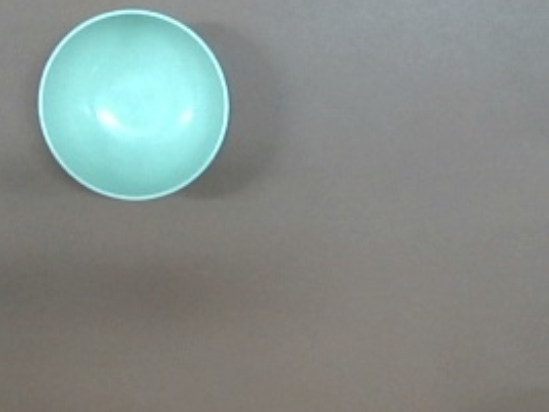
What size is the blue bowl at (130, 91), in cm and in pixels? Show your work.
Physical span ≈ 13.7 cm
Edge pixels: (37, 105), (228, 105)
Span in the image = 228 - 37 = 191 px
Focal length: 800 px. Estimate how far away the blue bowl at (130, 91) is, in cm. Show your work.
Depth = focal length × physical span / span in the image = 800 × 13.7 / 191 = 57.4 cm
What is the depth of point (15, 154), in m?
0.62
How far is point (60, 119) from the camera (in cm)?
57.8
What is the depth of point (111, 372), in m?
0.65
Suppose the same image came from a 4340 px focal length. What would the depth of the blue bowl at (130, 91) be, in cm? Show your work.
Depth = focal length × physical span / span in the image = 4340 × 13.7 / 191 = 311.3 cm
